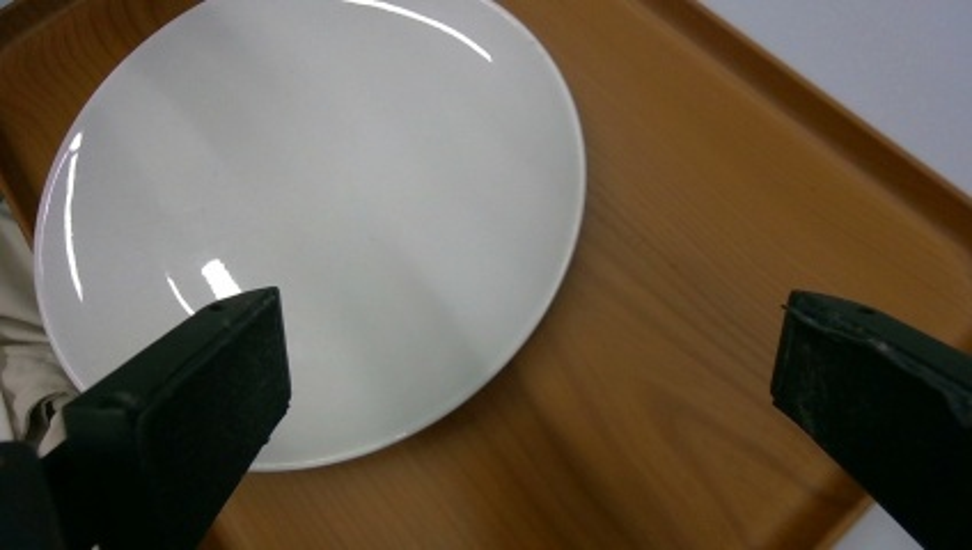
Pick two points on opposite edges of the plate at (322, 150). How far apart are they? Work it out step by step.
True size ≈ 20.0 cm
Opposite edges: (37, 234), (576, 234)
Apparent size = 576 − 37 = 539 px
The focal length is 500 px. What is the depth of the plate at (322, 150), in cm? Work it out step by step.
Distance = focal length × true size / apparent size = 500 × 20.0 / 539 = 18.6 cm
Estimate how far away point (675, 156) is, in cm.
19.0
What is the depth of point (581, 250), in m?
0.181
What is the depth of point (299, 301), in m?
0.183
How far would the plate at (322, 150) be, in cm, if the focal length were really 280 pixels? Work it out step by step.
Distance = focal length × true size / apparent size = 280 × 20.0 / 539 = 10.4 cm
